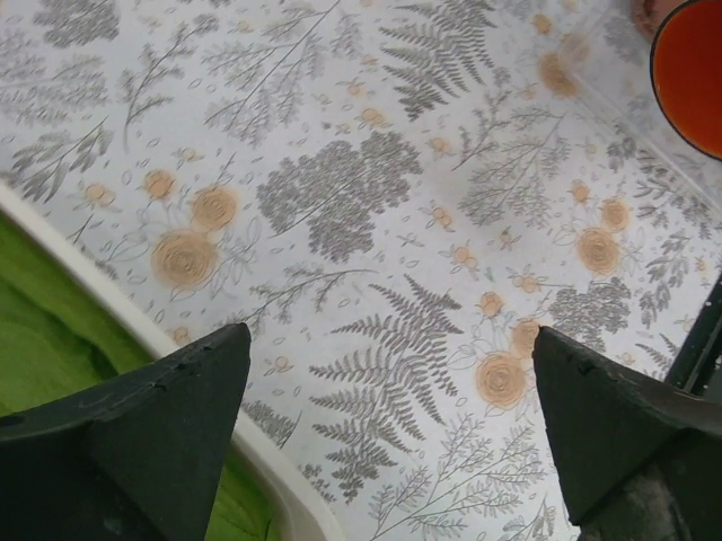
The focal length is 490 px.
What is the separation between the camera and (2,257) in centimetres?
24.8

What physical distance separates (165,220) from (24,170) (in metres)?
0.090

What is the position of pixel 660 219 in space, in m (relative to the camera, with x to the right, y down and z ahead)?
(0.275, -0.047, 0.424)

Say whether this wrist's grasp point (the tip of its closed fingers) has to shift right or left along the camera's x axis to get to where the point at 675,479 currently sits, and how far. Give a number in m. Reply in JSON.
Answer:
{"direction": "right", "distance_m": 0.039}

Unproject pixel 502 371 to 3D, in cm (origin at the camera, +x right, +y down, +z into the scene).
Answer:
(10.6, 7.5, 35.5)

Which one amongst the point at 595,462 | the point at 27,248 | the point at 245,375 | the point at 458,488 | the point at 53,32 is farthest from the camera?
the point at 53,32

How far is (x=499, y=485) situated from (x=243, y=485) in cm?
17.8

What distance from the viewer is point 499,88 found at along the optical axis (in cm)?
42.2

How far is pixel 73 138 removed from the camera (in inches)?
13.14

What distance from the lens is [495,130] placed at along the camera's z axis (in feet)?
1.345

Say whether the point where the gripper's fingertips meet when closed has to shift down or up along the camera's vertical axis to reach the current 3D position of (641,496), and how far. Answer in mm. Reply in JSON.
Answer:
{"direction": "down", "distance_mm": 19}

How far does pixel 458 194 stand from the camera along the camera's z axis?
0.385 m

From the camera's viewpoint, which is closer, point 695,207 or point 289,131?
point 289,131

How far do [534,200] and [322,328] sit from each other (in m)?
0.209

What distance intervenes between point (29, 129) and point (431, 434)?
1.098 feet

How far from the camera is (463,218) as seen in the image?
15.00 inches

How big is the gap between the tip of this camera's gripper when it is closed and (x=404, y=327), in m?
0.202

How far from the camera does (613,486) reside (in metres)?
0.090

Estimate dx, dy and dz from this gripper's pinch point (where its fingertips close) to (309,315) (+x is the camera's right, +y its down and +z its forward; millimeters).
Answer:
(-43, 10, 187)

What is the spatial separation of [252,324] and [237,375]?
18.9 centimetres

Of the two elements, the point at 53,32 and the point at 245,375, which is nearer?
the point at 245,375

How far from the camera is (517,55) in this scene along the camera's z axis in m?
0.436

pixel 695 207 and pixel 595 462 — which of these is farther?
pixel 695 207

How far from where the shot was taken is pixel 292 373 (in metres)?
0.324

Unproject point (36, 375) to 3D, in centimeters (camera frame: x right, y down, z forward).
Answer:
(-14.9, 4.9, 23.2)

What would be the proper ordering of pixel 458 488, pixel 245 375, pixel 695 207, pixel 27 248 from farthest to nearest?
1. pixel 695 207
2. pixel 458 488
3. pixel 27 248
4. pixel 245 375

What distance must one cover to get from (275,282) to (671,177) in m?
0.381
